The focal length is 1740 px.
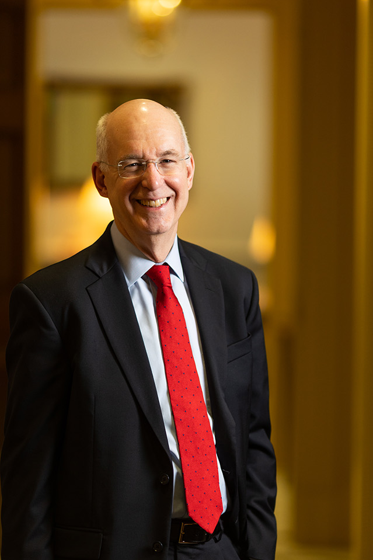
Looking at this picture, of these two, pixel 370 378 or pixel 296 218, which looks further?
pixel 296 218

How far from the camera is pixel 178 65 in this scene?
18.4 metres

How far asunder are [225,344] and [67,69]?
14944 millimetres

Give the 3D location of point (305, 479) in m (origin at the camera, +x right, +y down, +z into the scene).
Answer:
(0.69, 1.16, 10.08)

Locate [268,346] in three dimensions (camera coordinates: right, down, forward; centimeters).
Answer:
(60, 48, 1261)

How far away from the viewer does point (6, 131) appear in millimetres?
9319

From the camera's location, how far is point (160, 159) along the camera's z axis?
3.36m

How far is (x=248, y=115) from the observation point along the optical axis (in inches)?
735

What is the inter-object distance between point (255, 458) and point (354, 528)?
2.32m

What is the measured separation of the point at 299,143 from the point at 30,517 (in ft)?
22.2

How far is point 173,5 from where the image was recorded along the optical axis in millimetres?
9198

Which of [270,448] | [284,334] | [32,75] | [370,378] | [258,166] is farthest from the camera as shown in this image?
[258,166]

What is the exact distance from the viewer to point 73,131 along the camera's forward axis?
18.4 meters

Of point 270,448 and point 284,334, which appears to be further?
point 284,334

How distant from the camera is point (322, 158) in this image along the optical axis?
9.90 m

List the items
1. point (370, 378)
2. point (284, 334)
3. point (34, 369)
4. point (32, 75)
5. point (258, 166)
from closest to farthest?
point (34, 369) → point (370, 378) → point (32, 75) → point (284, 334) → point (258, 166)

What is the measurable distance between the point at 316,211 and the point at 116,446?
6.67 metres

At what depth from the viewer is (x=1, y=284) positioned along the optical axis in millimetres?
9371

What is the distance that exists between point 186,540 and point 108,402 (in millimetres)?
354

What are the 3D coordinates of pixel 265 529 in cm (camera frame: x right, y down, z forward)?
(17, 55, 385)

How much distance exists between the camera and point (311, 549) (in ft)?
32.9

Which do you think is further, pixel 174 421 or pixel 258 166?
pixel 258 166

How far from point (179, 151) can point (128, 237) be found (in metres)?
0.24
